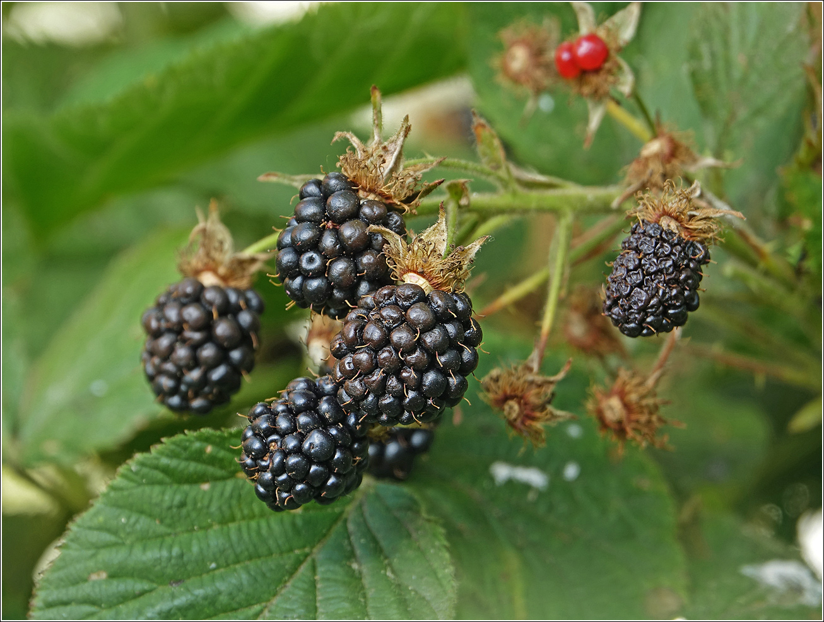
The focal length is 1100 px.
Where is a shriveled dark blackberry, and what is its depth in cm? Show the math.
Location: (662, 260)
Opposite edges: (628, 336), (695, 183)
Apparent span = √((695 − 628)² + (336 − 183)²) = 167 px
Physical span ≈ 2.4 cm
Distance from the camera = focal length × physical span ÷ apparent span = 1100 × 2.4 ÷ 167 = 15.8 cm
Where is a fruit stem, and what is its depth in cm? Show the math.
Location: (534, 200)
Opposite edges: (419, 207), (619, 193)
Apparent span = √((619 − 419)² + (207 − 193)²) = 200 px
Physical span ≈ 3.2 cm
Distance from the camera = focal length × physical span ÷ apparent span = 1100 × 3.2 ÷ 200 = 17.6 cm
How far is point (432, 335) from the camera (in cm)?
14.8
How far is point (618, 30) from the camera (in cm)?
18.8
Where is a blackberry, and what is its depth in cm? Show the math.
Location: (406, 355)
Opposite edges: (341, 403), (471, 304)
Apparent span = √((471 − 341)² + (403 − 304)²) = 163 px
Physical span ≈ 2.2 cm
Distance from the camera = focal length × physical span ÷ apparent span = 1100 × 2.2 ÷ 163 = 14.8 cm
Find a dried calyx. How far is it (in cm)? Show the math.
Location: (385, 166)
Opposite edges: (371, 88), (414, 210)
Apparent span = √((414 − 371)² + (210 − 88)²) = 129 px
Physical span ≈ 1.9 cm
Distance from the camera = focal length × physical span ÷ apparent span = 1100 × 1.9 ÷ 129 = 16.2 cm
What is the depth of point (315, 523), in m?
0.188
